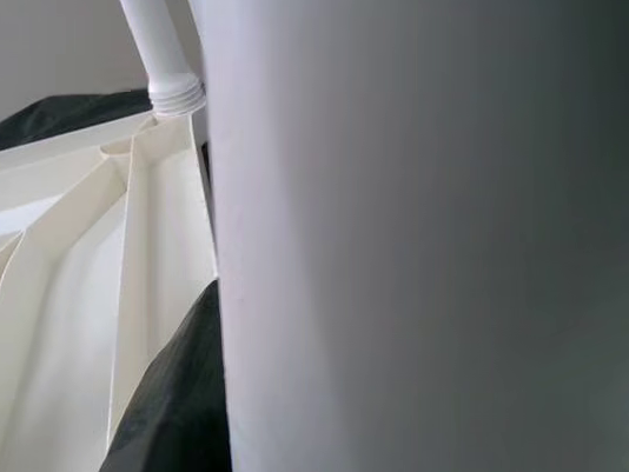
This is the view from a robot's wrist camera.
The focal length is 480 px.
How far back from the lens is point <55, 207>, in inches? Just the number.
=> 11.8
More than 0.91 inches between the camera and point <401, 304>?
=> yes
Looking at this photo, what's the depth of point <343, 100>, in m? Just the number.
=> 0.041
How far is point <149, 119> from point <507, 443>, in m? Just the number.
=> 0.394
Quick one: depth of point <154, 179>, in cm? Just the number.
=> 33.4
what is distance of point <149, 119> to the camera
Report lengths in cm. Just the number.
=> 39.2
